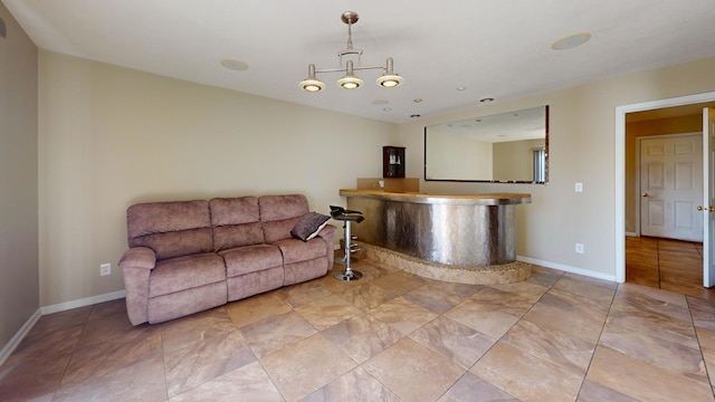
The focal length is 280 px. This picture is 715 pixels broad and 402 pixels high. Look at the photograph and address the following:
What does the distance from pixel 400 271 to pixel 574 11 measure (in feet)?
10.0

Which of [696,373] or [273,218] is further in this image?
[273,218]

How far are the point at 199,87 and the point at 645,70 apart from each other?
512cm

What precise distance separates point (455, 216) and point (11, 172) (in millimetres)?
4062

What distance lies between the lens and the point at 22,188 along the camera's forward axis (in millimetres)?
2299

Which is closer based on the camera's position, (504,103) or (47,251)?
(47,251)

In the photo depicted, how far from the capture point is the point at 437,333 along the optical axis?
2277 mm

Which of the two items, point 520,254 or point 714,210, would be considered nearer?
point 714,210

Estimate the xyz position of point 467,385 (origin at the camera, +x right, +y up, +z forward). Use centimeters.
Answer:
(66, -111, 170)

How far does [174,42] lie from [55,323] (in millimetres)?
2679

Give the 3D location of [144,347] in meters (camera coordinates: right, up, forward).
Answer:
(-1.59, -1.10, 2.12)

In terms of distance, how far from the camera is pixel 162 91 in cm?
321

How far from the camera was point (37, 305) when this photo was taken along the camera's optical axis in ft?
8.42

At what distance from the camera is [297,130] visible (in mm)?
4375

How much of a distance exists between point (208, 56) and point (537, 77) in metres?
3.59

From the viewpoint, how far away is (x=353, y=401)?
1590mm

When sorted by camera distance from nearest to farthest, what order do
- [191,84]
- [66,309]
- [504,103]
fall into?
[66,309] → [191,84] → [504,103]

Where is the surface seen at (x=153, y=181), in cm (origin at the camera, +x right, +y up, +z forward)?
(-230, 22, 319)

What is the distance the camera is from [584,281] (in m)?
3.39

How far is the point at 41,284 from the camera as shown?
2627 mm

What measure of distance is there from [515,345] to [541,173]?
2.75m

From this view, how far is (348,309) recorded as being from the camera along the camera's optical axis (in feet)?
8.82

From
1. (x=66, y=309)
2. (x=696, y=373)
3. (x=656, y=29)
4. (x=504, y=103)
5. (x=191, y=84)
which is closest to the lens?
(x=696, y=373)
